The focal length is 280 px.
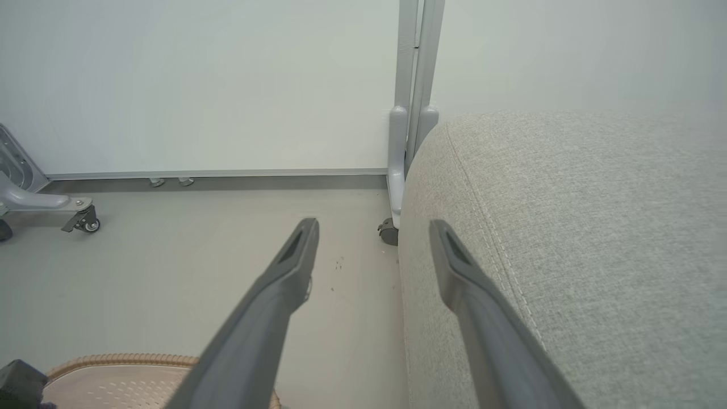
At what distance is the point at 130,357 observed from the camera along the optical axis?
0.301 metres

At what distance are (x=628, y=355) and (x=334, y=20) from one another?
0.589m

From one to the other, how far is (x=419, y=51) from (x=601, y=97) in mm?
422

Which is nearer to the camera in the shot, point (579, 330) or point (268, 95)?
point (579, 330)

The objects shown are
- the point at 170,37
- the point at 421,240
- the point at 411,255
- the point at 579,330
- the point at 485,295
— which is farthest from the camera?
the point at 170,37

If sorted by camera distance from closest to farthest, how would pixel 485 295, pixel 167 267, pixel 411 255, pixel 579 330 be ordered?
pixel 485 295 < pixel 579 330 < pixel 411 255 < pixel 167 267

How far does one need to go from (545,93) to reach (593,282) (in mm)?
586

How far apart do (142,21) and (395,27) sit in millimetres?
474

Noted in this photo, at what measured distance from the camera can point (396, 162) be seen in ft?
2.231

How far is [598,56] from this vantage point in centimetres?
53.7

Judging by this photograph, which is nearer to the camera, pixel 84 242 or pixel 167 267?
pixel 167 267

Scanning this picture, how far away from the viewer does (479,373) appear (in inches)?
2.55

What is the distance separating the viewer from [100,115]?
0.613 meters

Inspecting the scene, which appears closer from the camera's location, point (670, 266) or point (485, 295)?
point (485, 295)

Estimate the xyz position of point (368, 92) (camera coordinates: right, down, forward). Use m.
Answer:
(0.014, -0.239, 0.593)

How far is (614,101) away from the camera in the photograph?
0.595m

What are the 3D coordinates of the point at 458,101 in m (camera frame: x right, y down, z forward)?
(0.211, -0.224, 0.602)

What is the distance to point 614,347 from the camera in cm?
12.6

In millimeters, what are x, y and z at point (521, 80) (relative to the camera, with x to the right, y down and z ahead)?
(334, -259, 572)

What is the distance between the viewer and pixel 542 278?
16.3 cm

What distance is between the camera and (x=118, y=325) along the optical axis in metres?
0.489

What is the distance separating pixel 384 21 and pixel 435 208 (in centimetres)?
41.8

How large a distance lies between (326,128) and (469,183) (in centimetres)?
46.1
